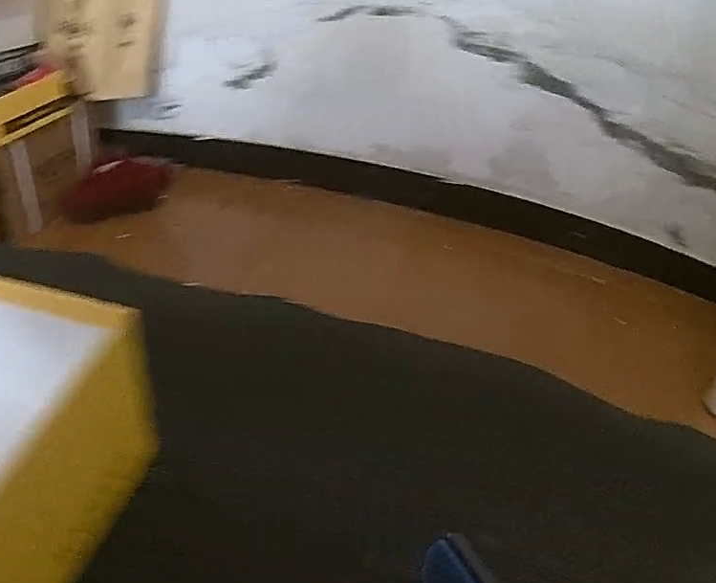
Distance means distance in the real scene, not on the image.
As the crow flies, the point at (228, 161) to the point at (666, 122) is 123 centimeters.
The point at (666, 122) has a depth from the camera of 133 centimeters.
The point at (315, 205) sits 158 centimeters from the camera.
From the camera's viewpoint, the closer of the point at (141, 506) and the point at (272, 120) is the point at (141, 506).
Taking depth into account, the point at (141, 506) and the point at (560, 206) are 144 centimeters apart.
